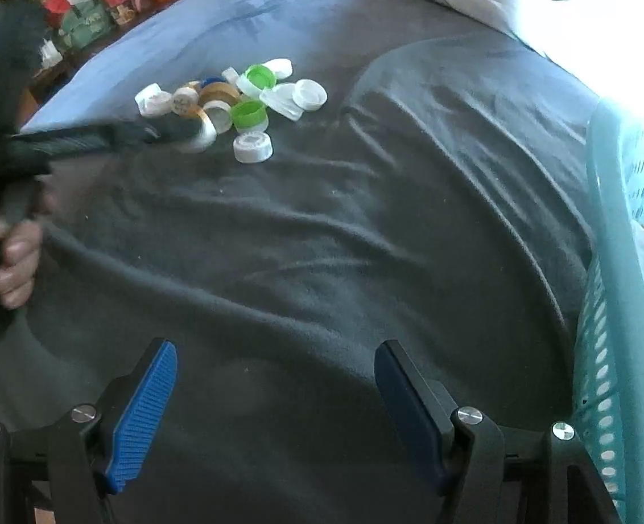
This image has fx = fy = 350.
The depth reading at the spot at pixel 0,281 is 6 in.
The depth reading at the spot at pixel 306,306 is 7 in.
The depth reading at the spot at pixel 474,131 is 10 in.
